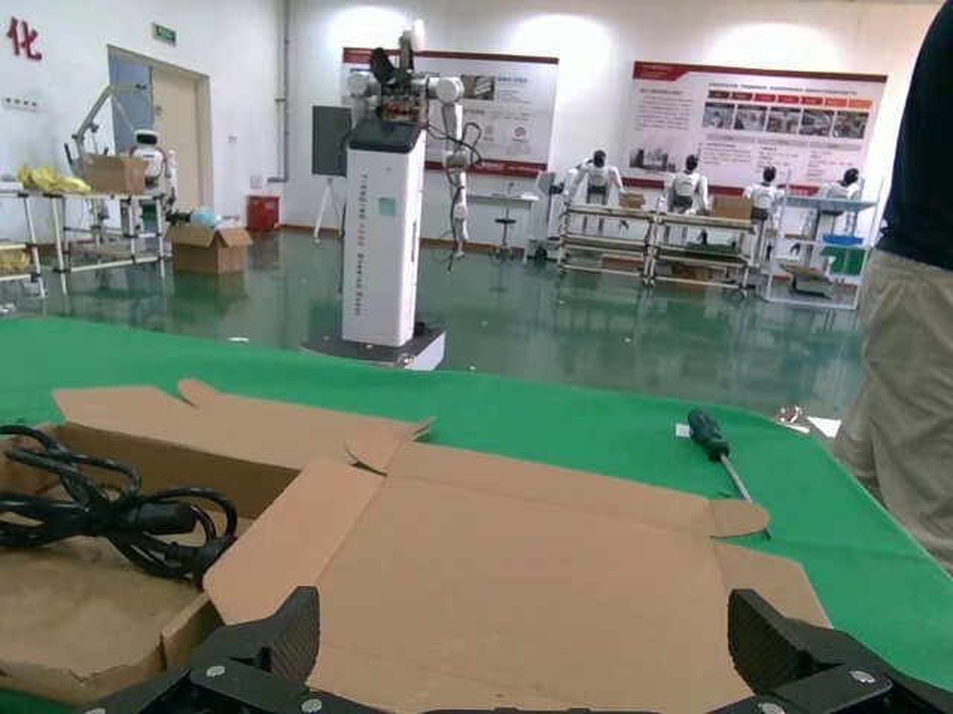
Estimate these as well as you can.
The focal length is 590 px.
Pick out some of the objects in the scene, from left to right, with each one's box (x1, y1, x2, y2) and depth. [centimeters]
1. black power cable: [0, 425, 238, 588], 37.7 cm
2. metal rack cart: [0, 192, 46, 298], 413.0 cm
3. open cardboard box: [0, 387, 415, 704], 33.7 cm
4. open cardboard box: [57, 382, 826, 713], 33.6 cm
5. brown cardboard box: [85, 155, 147, 195], 461.3 cm
6. green exit sign: [152, 24, 177, 46], 577.6 cm
7. brown cardboard box: [167, 223, 253, 274], 528.5 cm
8. red box: [247, 196, 280, 232], 707.5 cm
9. white humanoid robot: [314, 22, 479, 369], 259.5 cm
10. metal rack cart: [560, 204, 657, 281], 625.8 cm
11. white humanoid robot: [563, 150, 622, 234], 609.2 cm
12. brown cardboard box: [619, 190, 646, 208], 610.6 cm
13. metal rack cart: [648, 213, 758, 295], 586.6 cm
14. white humanoid robot: [658, 155, 710, 244], 596.7 cm
15. green screwdriver: [688, 409, 773, 538], 65.8 cm
16. brown cardboard box: [712, 195, 753, 220], 587.3 cm
17. white humanoid robot: [745, 167, 785, 265], 571.9 cm
18. metal rack cart: [759, 183, 883, 311], 583.1 cm

